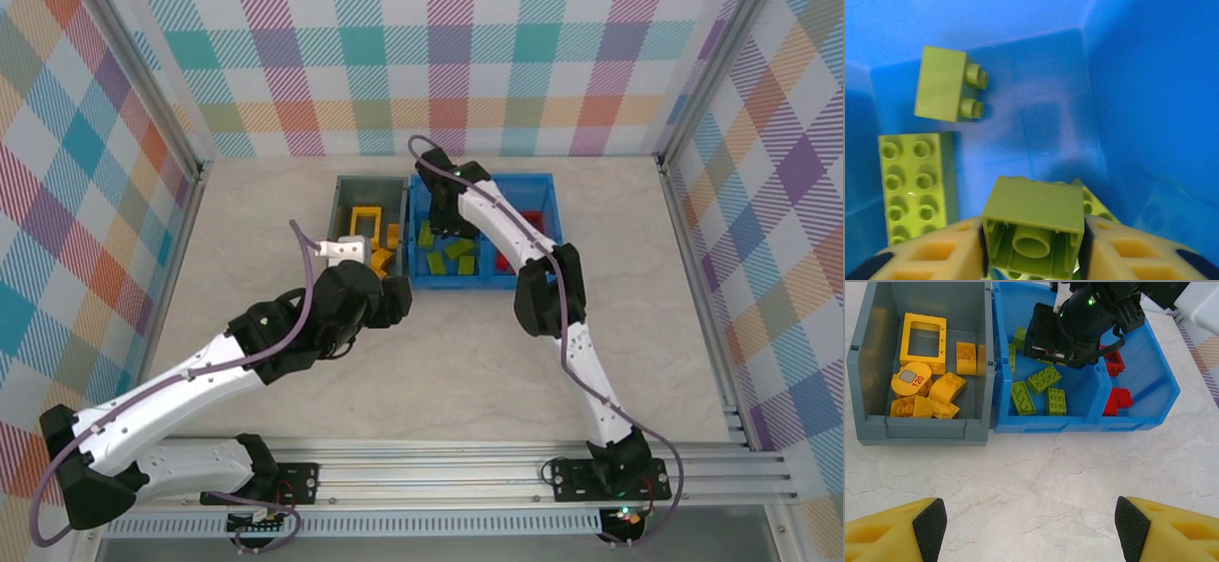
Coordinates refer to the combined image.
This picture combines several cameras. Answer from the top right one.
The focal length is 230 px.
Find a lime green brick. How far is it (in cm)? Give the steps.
Position in the image: (1033, 218)
Endpoints: (984, 226), (1084, 229)
Apparent span = sqrt((1084 - 984)**2 + (229 - 226)**2) = 100 px
Physical span ~ 3.2 cm
Distance from the camera = focal length * physical span / apparent span = 230 * 3.2 / 100 = 7.4 cm
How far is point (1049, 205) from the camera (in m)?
0.08
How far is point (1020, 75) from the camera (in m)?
0.13
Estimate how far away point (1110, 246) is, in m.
0.07
